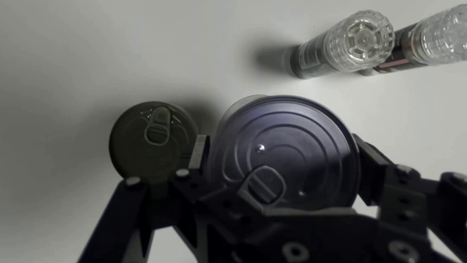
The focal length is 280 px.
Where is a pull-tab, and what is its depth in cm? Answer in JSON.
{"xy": [264, 187], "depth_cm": 14.7}
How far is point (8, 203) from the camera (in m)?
0.331
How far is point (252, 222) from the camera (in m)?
0.083
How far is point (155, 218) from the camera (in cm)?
11.3
